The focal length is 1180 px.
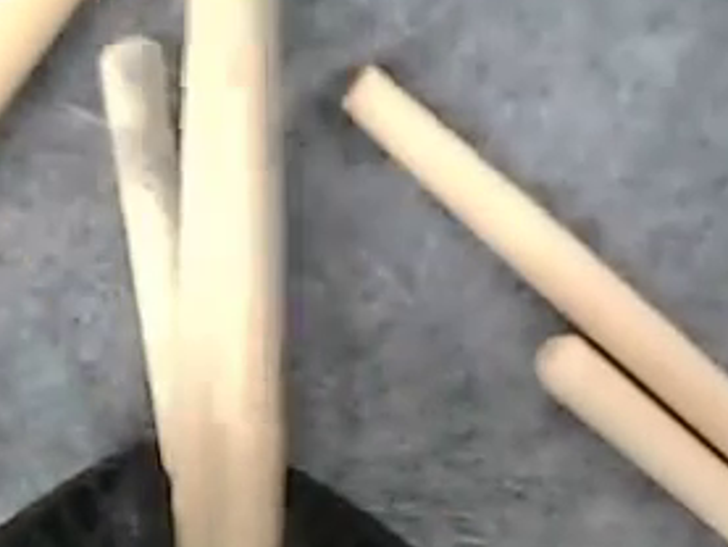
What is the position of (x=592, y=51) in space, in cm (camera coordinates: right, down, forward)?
(2.0, -1.9, 10.6)

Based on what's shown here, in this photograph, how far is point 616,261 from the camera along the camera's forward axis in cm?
11.3

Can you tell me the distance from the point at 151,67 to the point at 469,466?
0.167 ft

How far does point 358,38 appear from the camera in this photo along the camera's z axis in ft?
0.34

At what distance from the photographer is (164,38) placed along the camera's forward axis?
10.3 cm

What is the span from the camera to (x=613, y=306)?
11.1cm

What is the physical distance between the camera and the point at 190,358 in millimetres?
106

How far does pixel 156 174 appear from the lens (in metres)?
0.11

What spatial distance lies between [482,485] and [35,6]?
63 mm

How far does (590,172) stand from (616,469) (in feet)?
0.10

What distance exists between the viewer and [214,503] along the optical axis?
108mm

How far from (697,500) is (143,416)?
0.06 meters

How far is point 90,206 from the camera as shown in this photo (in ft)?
0.35

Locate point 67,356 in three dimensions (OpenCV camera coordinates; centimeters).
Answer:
(-2.9, 0.8, 11.3)

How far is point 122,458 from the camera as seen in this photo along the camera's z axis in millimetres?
114

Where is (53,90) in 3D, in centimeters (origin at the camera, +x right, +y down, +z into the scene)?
(-2.7, -1.6, 10.3)

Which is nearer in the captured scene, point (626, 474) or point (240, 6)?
point (240, 6)

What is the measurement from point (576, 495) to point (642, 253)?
0.088 ft
